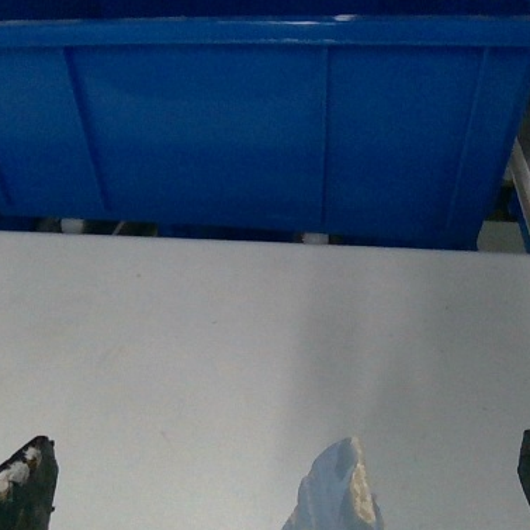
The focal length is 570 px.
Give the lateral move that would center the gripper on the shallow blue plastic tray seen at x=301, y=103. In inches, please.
Taken left-right from the claw, the shallow blue plastic tray seen at x=301, y=103 is located 1.2 in to the right.
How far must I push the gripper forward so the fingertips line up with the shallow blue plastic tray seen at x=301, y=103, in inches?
The forward offset of the shallow blue plastic tray seen at x=301, y=103 from the gripper's fingertips along the gripper's pointing direction is 12.8 in.
